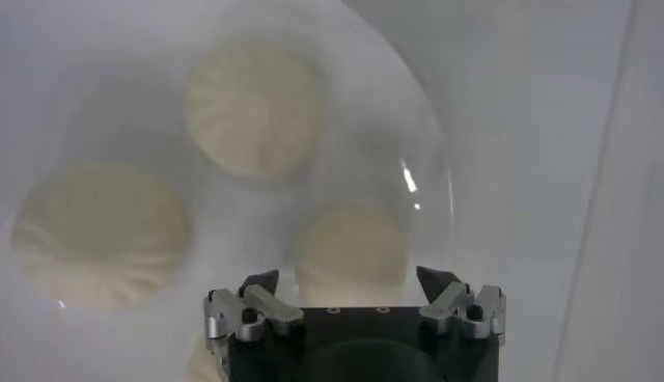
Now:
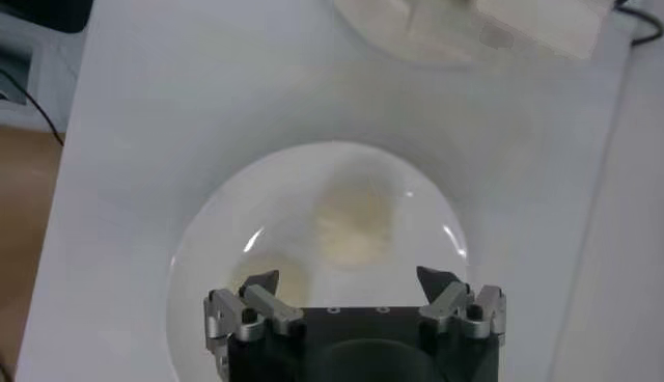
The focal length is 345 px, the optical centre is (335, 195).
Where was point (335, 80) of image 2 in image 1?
out of view
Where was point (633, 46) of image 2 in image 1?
out of view
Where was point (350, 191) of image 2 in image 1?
[251, 56]
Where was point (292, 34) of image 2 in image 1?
out of view
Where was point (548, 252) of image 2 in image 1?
[559, 166]
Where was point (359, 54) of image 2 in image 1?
out of view
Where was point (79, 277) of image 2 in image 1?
out of view
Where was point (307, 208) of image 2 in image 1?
[178, 82]
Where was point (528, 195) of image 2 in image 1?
[531, 81]
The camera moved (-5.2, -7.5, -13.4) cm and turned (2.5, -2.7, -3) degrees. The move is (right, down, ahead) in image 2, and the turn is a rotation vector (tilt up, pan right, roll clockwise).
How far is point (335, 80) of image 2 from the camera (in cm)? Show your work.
Match in image 1: out of view, so can't triangulate
Estimated depth ~ 34.6 cm
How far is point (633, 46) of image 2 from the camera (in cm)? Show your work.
Match in image 1: out of view, so can't triangulate
Estimated depth ~ 44.0 cm
